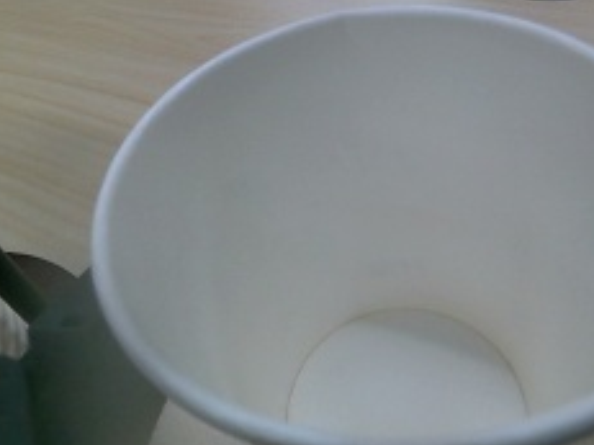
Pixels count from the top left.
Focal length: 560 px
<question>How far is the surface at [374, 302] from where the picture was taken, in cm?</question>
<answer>12 centimetres</answer>
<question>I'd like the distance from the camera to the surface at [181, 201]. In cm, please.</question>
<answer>7 centimetres</answer>
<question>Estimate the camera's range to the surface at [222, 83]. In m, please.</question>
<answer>0.08 metres</answer>
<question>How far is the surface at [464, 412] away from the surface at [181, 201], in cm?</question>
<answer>7 centimetres</answer>
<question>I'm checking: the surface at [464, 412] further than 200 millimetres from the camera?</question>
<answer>no</answer>
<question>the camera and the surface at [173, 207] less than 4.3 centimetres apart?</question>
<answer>no</answer>
